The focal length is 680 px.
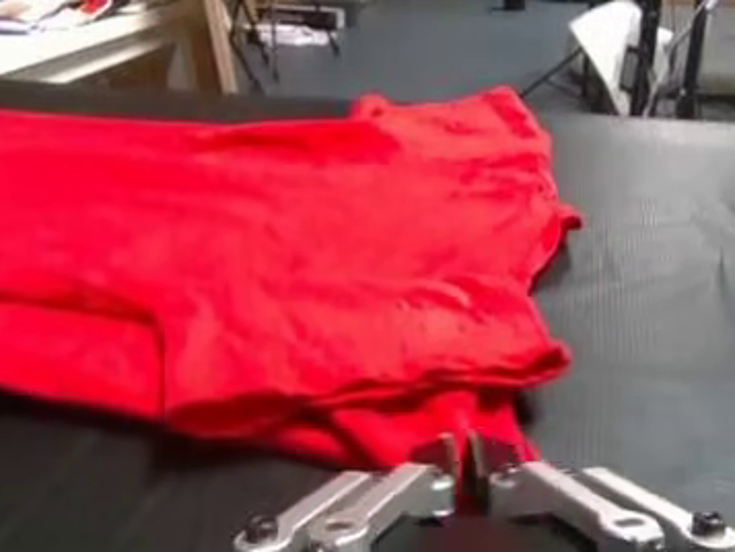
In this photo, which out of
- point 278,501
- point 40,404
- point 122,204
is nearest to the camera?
point 278,501

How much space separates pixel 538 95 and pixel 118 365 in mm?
3341

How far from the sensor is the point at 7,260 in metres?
0.363

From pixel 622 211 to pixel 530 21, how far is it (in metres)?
4.980

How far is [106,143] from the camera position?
1.722 ft

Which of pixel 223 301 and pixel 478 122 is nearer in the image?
pixel 223 301

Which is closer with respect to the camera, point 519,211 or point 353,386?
point 353,386

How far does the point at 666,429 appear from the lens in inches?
9.68

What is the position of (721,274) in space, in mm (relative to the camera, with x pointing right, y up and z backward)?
(184, 1, -336)

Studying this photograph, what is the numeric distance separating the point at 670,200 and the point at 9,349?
36.9 cm

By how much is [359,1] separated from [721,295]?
5.804m

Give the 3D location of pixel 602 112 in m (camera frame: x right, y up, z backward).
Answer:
(1.093, 0.761, -3.078)

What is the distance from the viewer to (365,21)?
511.3cm

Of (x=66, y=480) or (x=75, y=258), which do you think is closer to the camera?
(x=66, y=480)

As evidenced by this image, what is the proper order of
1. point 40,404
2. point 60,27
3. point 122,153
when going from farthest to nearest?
point 60,27 → point 122,153 → point 40,404

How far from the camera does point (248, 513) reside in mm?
231

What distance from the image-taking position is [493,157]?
0.472 metres

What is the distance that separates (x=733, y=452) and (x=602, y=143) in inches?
12.60

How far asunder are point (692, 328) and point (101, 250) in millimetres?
299

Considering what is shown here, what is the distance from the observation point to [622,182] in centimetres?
44.2

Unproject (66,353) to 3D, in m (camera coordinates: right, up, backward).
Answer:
(-0.126, -0.033, -0.299)

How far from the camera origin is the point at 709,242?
0.366 m

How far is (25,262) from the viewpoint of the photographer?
36.0cm
